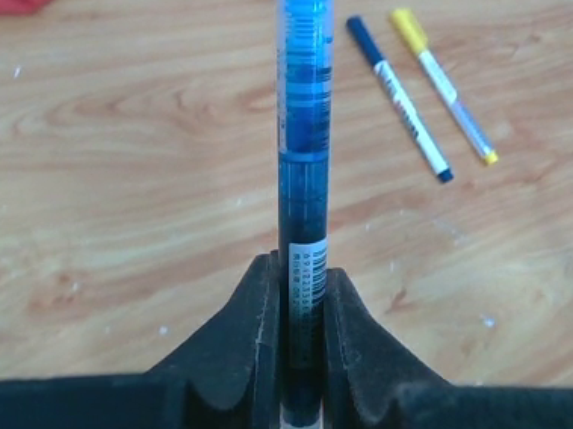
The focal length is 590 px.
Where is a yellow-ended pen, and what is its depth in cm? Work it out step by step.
Pixel: (404, 20)
Edges: (397, 10), (495, 160)
Apparent size = sqrt((495 - 397)^2 + (160 - 10)^2) = 179 px
True size ≈ 13.9 cm
Depth = focal length * true size / apparent size = 590 * 13.9 / 179 = 45.8 cm
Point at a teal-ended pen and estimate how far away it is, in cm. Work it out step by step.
Pixel: (396, 92)
Edges: (351, 17), (448, 181)
Apparent size = sqrt((448 - 351)^2 + (181 - 17)^2) = 191 px
True size ≈ 14.1 cm
Depth = focal length * true size / apparent size = 590 * 14.1 / 191 = 43.6 cm
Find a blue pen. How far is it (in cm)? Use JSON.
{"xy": [306, 27], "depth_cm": 9.8}
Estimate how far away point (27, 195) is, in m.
0.318
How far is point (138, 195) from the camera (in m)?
0.339
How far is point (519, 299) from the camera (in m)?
0.400
